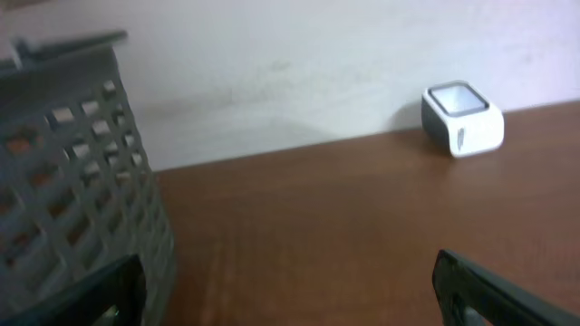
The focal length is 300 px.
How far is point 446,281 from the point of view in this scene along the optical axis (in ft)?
0.28

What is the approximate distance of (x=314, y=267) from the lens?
0.35 meters

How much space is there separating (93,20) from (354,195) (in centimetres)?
57.2

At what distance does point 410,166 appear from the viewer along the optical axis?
1.604 feet

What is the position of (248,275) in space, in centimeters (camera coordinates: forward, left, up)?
(35.6, 5.2, -13.6)

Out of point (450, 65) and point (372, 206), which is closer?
point (372, 206)

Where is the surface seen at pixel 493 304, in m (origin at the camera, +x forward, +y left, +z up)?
(0.065, -0.045, -0.032)

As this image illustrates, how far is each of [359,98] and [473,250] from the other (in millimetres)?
358

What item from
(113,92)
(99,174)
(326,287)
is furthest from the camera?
(326,287)

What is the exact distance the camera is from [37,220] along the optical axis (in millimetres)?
170

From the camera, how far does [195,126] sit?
2.097 feet

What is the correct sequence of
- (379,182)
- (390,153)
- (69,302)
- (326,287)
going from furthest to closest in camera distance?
1. (390,153)
2. (379,182)
3. (326,287)
4. (69,302)

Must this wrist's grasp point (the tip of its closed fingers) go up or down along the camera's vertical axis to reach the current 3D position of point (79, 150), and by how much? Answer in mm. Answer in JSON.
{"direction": "up", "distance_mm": 43}

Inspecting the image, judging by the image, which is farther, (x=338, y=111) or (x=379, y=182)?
(x=338, y=111)

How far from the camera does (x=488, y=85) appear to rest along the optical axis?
0.56 metres

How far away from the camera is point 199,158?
677 millimetres

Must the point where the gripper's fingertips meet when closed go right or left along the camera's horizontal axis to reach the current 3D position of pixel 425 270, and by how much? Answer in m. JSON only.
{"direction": "right", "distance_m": 0.144}

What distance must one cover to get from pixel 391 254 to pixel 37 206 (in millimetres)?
324

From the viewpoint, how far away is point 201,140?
65.6cm

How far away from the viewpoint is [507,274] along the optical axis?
28.8 centimetres

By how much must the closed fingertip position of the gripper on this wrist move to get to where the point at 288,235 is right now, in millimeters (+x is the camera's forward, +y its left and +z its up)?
(308, 3, -65)

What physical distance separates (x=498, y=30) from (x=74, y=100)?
637 mm

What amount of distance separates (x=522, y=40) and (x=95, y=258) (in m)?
0.70

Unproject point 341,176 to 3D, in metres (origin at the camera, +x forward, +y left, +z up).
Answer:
(0.507, -0.086, -0.021)

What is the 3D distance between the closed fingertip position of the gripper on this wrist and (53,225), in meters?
0.17

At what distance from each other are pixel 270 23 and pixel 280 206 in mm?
329

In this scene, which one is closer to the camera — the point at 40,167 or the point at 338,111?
the point at 40,167
